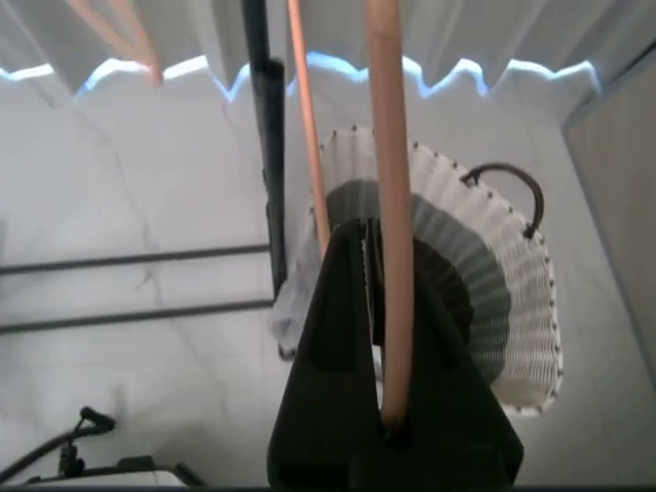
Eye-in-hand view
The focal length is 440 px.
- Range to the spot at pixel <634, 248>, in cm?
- 110.5 cm from the camera.
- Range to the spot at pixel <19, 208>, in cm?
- 109.7 cm from the camera.
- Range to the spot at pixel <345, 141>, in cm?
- 75.9 cm from the camera.
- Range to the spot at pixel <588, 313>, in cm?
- 113.1 cm from the camera.
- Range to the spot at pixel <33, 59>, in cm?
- 118.0 cm from the camera.
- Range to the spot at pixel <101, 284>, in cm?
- 105.4 cm from the camera.
